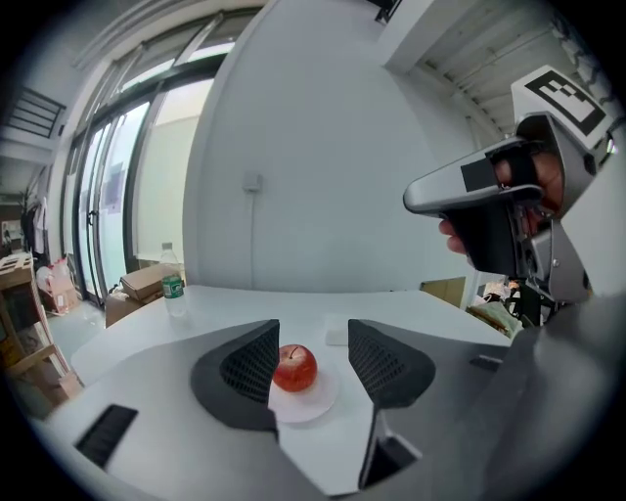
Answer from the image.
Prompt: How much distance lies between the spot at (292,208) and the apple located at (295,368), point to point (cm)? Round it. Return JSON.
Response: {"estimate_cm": 63}

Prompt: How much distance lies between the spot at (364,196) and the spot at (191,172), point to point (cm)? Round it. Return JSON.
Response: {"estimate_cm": 91}

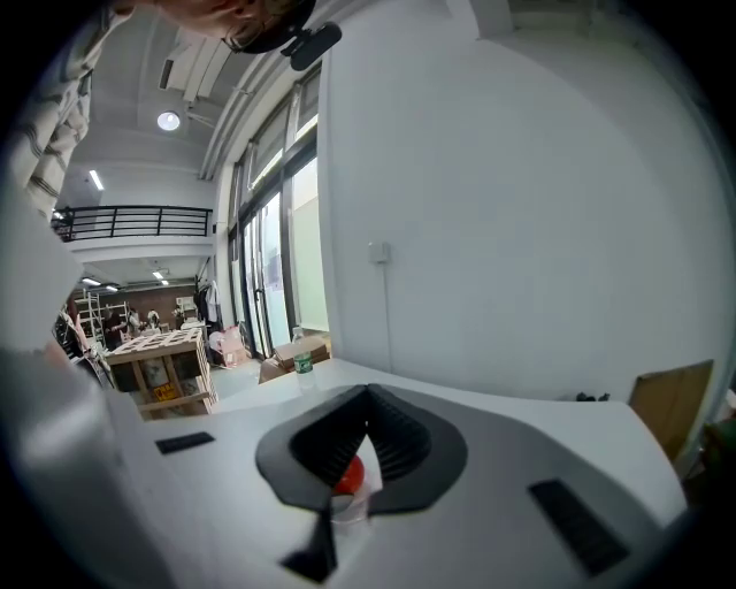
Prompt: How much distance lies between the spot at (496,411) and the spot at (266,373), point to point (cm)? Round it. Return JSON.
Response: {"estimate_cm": 111}

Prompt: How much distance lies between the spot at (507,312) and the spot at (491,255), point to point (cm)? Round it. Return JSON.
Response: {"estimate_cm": 19}

